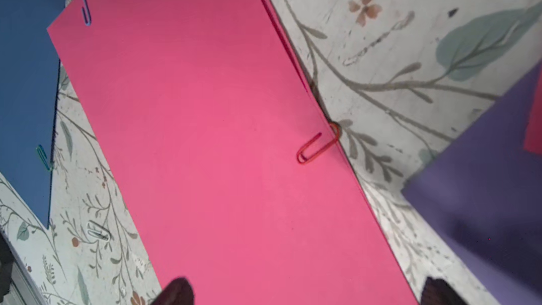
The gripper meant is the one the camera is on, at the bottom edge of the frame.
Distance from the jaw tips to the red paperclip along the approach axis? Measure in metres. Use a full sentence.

The forward offset of the red paperclip from the gripper's fingertips along the approach axis is 0.05 meters.

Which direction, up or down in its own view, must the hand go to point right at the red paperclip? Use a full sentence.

For pointing at the red paperclip, the required shift in the wrist image is up.

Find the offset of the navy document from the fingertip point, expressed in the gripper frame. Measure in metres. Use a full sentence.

The TCP reaches the navy document after a tool-frame translation of 0.23 meters left, 0.01 meters up and 0.19 meters forward.

